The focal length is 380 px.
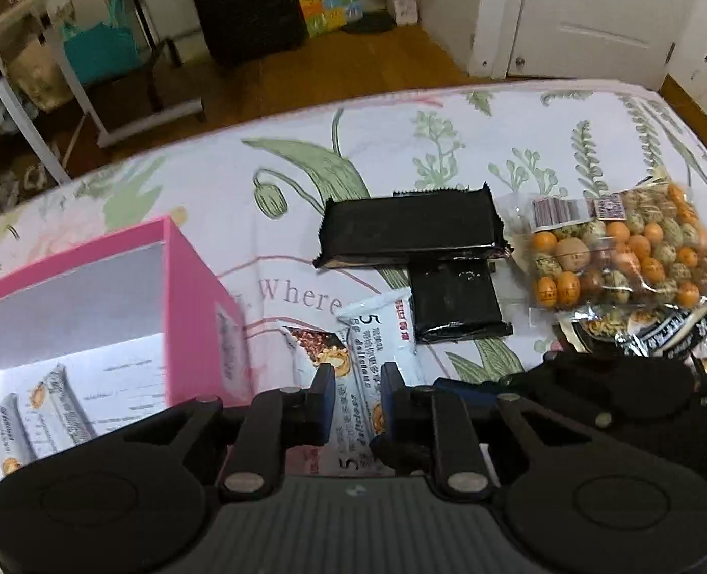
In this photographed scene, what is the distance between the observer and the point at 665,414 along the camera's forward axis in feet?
0.346

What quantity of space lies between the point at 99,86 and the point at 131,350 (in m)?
1.224

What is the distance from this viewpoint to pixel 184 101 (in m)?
1.109

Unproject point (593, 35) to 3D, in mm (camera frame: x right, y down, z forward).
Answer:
(842, -879, 916)

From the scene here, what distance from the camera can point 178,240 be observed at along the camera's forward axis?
0.162 m

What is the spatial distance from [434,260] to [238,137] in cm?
24.0

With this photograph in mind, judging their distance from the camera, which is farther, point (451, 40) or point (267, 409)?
point (451, 40)

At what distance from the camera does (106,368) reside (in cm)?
23.6

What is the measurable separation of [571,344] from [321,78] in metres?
1.178

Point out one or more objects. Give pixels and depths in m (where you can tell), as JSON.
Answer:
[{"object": "white bar", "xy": [373, 355]}, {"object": "pink box", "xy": [195, 295], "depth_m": 0.166}]

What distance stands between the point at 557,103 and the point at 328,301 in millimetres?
338

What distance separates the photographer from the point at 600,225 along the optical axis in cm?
19.5

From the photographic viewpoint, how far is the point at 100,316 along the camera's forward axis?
20.6cm

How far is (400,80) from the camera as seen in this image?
1.091 metres

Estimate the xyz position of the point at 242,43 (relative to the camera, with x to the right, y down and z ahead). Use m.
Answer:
(-0.400, -0.884, 1.135)

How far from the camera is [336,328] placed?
9.44 inches

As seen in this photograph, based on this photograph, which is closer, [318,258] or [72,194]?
[318,258]

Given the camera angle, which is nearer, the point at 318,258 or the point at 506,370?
the point at 506,370
